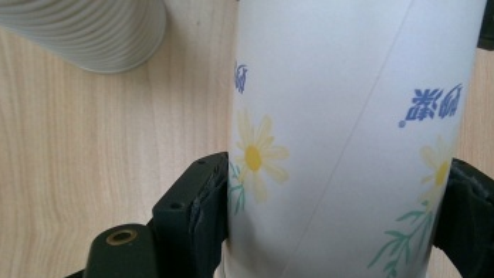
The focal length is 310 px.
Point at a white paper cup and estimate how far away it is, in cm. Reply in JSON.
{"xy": [352, 67], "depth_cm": 6.0}
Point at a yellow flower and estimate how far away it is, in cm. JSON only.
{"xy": [260, 153], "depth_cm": 7.2}
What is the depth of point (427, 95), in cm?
6.3
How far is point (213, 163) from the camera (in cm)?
9.5
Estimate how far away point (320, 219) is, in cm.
7.1
